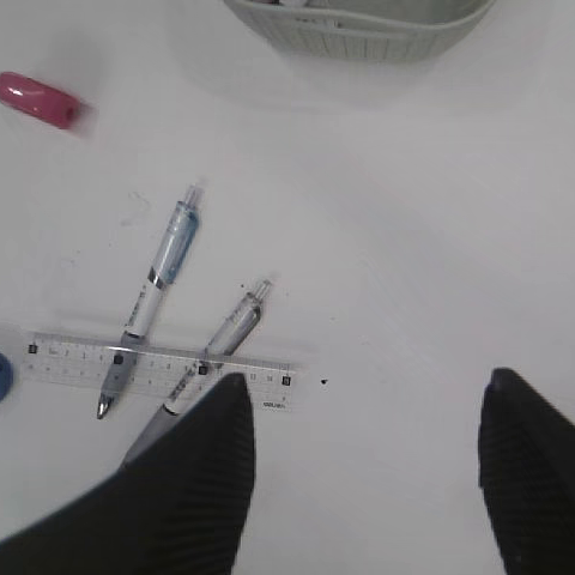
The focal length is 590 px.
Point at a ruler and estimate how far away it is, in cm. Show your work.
Position in the image: (60, 359)
Edges: (154, 396), (160, 347)
Size in pixels = √((160 - 154)² + (396 - 347)²) = 49 px
Real size ≈ 3.0 cm
Depth = focal length · real size / size in pixels = 590 · 3.0 / 49 = 36.1 cm
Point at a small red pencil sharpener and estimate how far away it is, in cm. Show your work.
Position in the image: (14, 90)
Edges: (29, 114), (42, 84)
Size in pixels = √((42 - 29)² + (114 - 84)²) = 33 px
Real size ≈ 1.9 cm
Depth = focal length · real size / size in pixels = 590 · 1.9 / 33 = 34.0 cm
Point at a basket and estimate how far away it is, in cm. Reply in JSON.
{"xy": [376, 30], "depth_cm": 27.7}
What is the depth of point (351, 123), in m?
0.362
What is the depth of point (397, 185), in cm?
36.3
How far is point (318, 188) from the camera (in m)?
0.363
